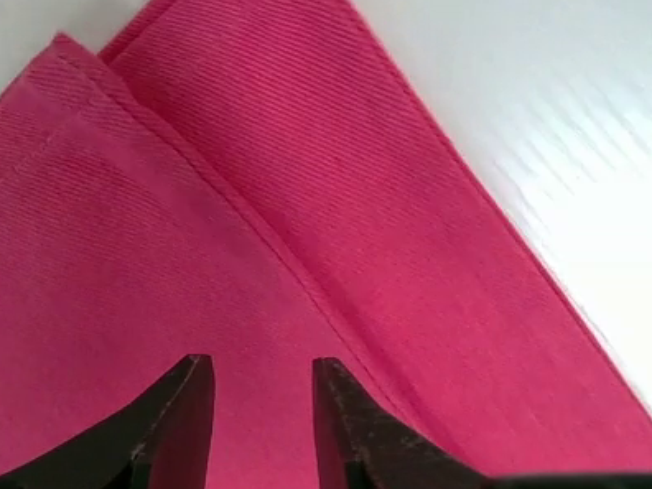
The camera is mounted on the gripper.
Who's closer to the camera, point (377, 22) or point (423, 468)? Point (423, 468)
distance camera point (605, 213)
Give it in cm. Approximately 17.6 cm
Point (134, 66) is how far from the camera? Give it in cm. Approximately 17.6 cm
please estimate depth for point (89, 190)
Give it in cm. Approximately 18.2 cm
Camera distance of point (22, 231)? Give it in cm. Approximately 18.6 cm
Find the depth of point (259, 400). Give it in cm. Approximately 19.1 cm
